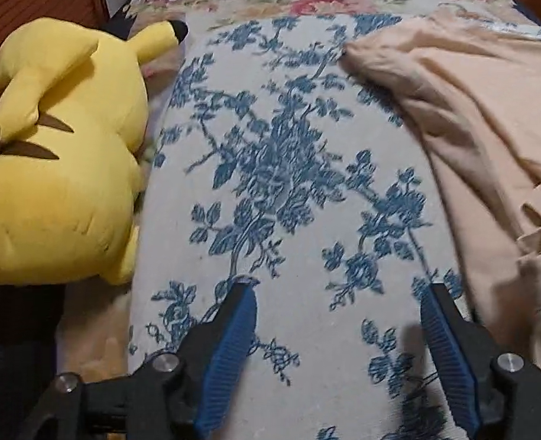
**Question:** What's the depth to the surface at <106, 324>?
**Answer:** 16.0 in

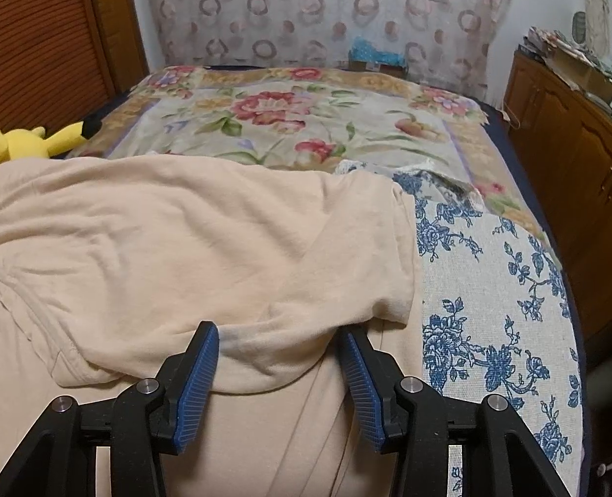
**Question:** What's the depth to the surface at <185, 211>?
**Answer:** 6.6 in

